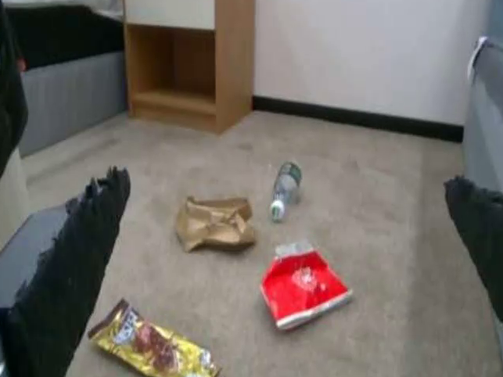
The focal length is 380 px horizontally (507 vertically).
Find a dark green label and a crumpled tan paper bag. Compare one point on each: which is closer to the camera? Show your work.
Dark green label: at (289, 172), depth ≈ 95.3 cm
Crumpled tan paper bag: at (215, 223), depth ≈ 78.7 cm
Compare the depths: 78.7 < 95.3
Answer: crumpled tan paper bag
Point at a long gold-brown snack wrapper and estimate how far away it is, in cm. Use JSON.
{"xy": [154, 351], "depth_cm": 55.2}
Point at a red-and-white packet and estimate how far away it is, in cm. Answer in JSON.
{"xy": [303, 285], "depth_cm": 64.3}
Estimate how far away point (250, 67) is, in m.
1.577
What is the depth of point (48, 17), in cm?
120.5
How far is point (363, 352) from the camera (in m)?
0.583
